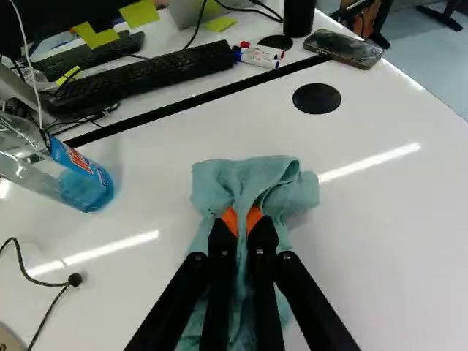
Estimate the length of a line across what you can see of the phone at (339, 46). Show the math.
Actual size ~ 16.4 cm
Endpoints: (308, 36), (378, 59)
Size in the image = sqrt((378 - 308)**2 + (59 - 36)**2) = 74 px
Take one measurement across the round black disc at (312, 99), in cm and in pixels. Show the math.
Actual size ~ 9.1 cm
Endpoints: (292, 99), (341, 99)
Size in the image = 341 - 292 = 49 px
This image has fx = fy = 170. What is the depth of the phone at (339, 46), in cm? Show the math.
Depth = focal length * actual size / size in the image = 170 * 16.4 / 74 = 37.7 cm
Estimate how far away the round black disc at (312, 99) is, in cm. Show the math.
Depth = focal length * actual size / size in the image = 170 * 9.1 / 49 = 31.6 cm
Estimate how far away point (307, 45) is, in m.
0.404
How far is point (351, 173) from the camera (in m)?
0.260
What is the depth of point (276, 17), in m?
0.516
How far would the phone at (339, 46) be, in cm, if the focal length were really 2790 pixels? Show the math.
Depth = focal length * actual size / size in the image = 2790 * 16.4 / 74 = 618.3 cm
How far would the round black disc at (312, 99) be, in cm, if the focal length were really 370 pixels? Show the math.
Depth = focal length * actual size / size in the image = 370 * 9.1 / 49 = 68.7 cm
